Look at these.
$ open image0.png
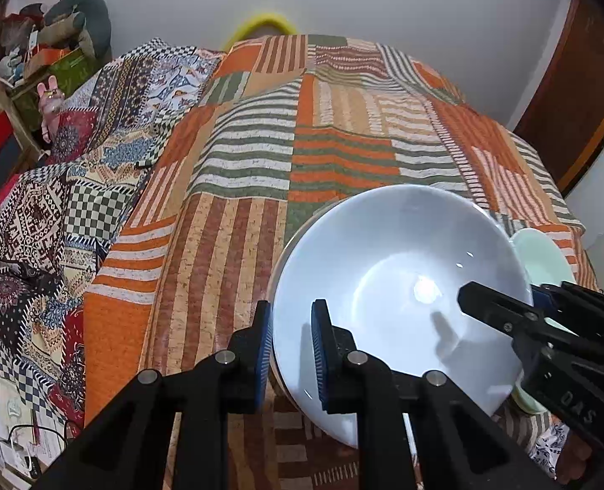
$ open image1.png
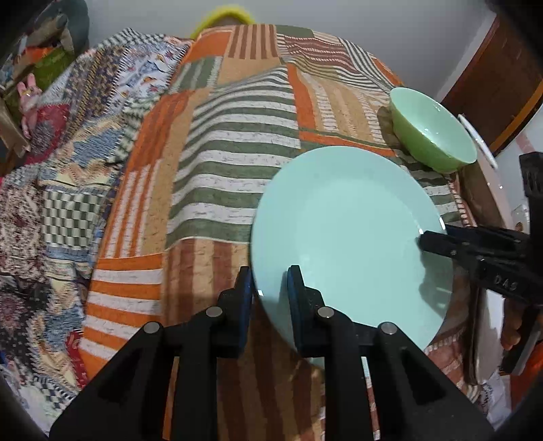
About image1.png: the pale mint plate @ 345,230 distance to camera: 148 mm
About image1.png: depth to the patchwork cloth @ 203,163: 152 mm
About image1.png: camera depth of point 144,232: 164 mm
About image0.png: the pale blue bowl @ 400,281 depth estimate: 153 mm
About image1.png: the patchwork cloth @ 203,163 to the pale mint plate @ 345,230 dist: 120 mm
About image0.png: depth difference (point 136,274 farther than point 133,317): 30 mm
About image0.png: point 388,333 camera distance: 144 mm
